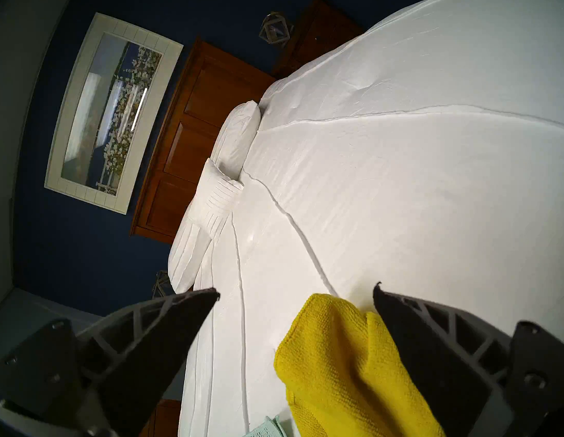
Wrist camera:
- depth check: pixel (63, 266) vs the yellow hand towel at pixel (351, 385), which is farther
- pixel (63, 266)
- depth check: pixel (319, 300) vs pixel (311, 158), which is farther
- pixel (311, 158)
- depth check: pixel (73, 256) vs pixel (328, 48), which is farther
- pixel (73, 256)
- depth check: pixel (243, 6) vs pixel (104, 311), which is farther
- pixel (104, 311)
- Between pixel (319, 300) and the yellow hand towel at pixel (351, 385), how far is it?
- I get 0.06 m.
- Pixel (63, 266) from pixel (311, 158), distance?
- Around 2.73 m.
